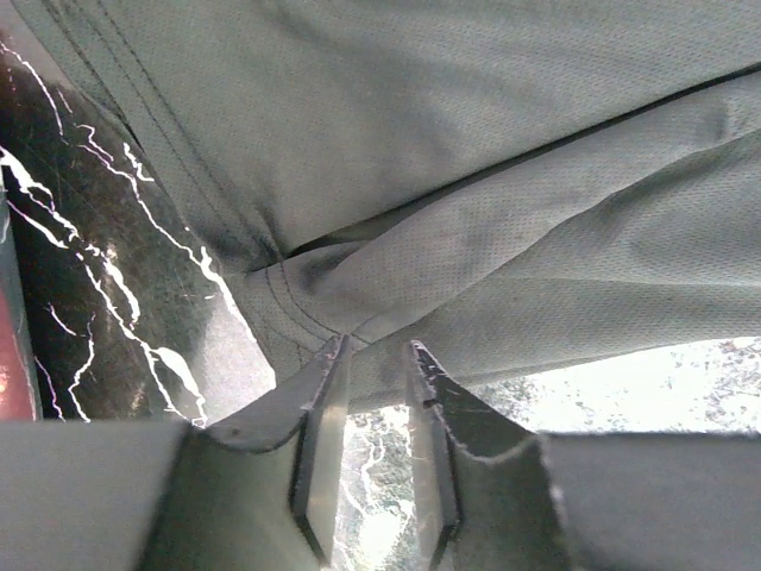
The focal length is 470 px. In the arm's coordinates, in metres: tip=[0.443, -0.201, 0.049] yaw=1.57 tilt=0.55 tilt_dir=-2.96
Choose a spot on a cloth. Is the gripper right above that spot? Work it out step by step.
Cloth: pixel (511, 184)
Going straight down, the gripper lands at: (385, 317)
Offset right in the picture ≈ 0.041 m
Offset up in the picture ≈ 0.051 m
Picture right, in the arm's axes = (cos(yaw), sin(yaw)) = (cos(1.57), sin(1.57)) = (0.001, 1.000)
Picture up, in the arm's axes = (-sin(yaw), cos(yaw)) = (-1.000, 0.001)
Move = offset right × picture right + offset up × picture up = 0.041 × (0.001, 1.000) + 0.051 × (-1.000, 0.001) = (-0.051, 0.041) m
Goal = tip + move = (0.443, -0.201) + (-0.051, 0.041) = (0.392, -0.160) m
Distance to move = √((-0.051)² + 0.041²) = 0.065 m
Lined up (within 0.02 m)? 0.065 ≥ 0.02, so no
